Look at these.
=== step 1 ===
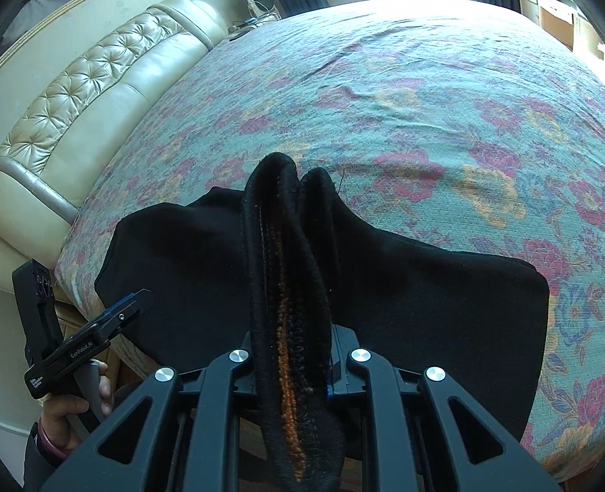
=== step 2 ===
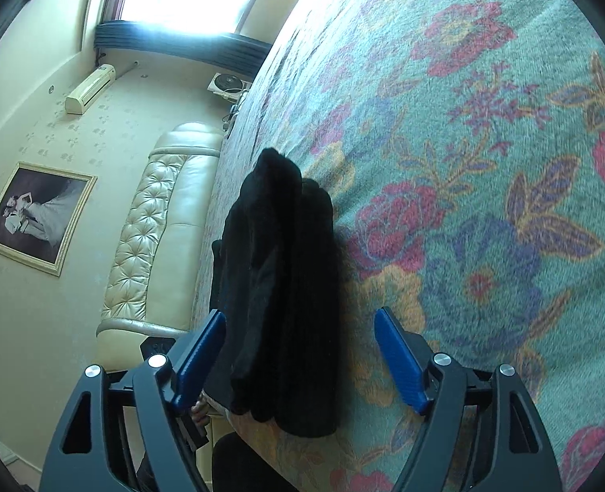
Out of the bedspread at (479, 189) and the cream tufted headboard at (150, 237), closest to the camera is the bedspread.
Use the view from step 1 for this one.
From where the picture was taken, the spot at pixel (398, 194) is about 234 millimeters away.
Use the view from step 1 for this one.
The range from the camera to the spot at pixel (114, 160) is 741 millimeters.
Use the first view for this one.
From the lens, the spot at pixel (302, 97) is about 391 millimeters away.
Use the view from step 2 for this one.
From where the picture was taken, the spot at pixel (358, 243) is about 158 millimeters away.
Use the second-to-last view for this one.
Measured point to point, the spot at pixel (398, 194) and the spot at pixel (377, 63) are 354 millimeters apart.
